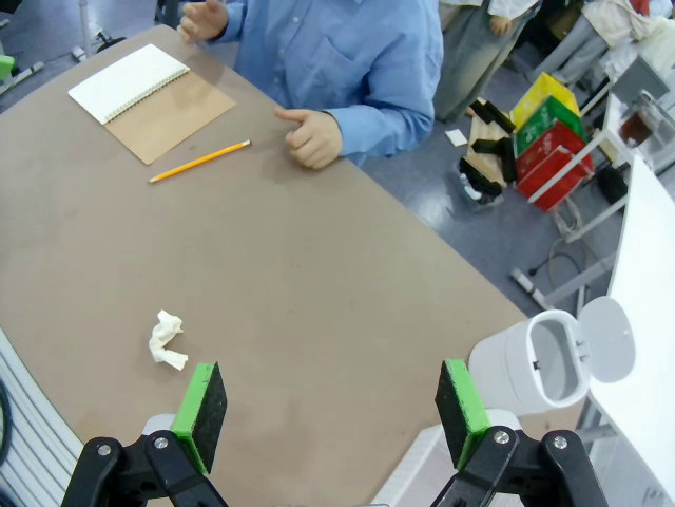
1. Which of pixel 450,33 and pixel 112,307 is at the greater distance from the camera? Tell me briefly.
Of the pair pixel 450,33 and pixel 112,307, the one farther out is pixel 450,33.
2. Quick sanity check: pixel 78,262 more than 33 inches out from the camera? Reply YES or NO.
NO
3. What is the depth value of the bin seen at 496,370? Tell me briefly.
In camera coordinates, the bin seen at 496,370 has a depth of 18.9 inches.
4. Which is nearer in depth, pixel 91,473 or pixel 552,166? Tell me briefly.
In the depth comparison of pixel 91,473 and pixel 552,166, the closer one is pixel 91,473.
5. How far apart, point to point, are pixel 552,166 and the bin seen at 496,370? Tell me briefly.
The distance separating pixel 552,166 and the bin seen at 496,370 is roughly 74.6 inches.
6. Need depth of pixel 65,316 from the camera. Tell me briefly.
The distance from the camera to pixel 65,316 is 16.3 inches.
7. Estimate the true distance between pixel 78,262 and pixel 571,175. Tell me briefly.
The estimated distance from pixel 571,175 to pixel 78,262 is 90.7 inches.
